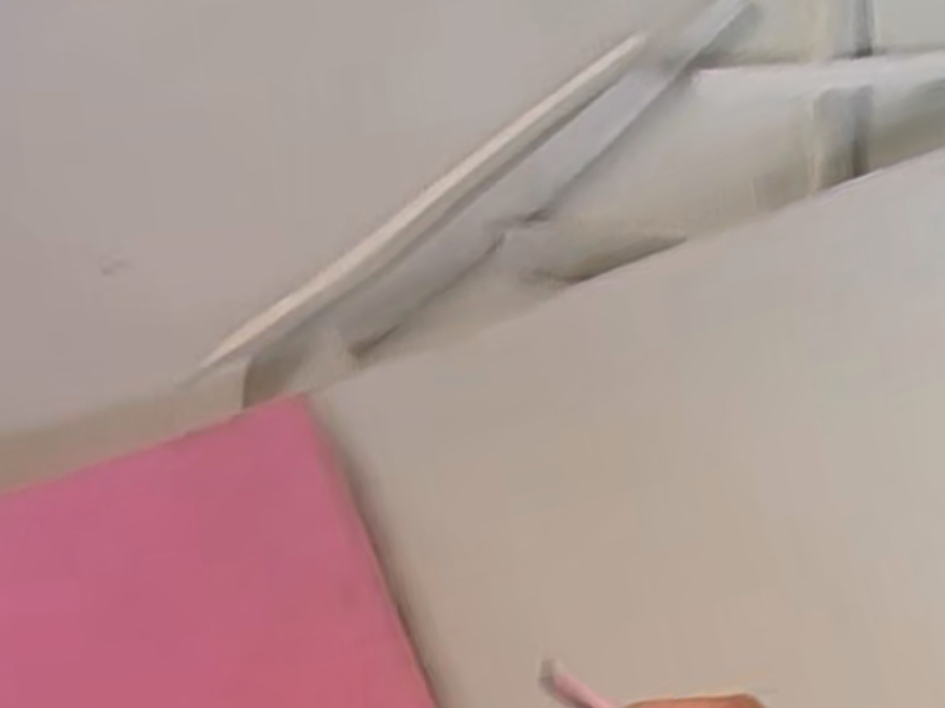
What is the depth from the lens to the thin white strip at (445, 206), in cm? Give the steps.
Edges: (200, 370), (648, 37)
Physical span parallel to the image plane ≈ 24.8 cm
Span in the image = √((648 − 200)² + (370 − 37)²) = 558 px
Focal length ≈ 1230 px
Depth = focal length × physical span / span in the image = 1230 × 24.8 / 558 = 54.7 cm
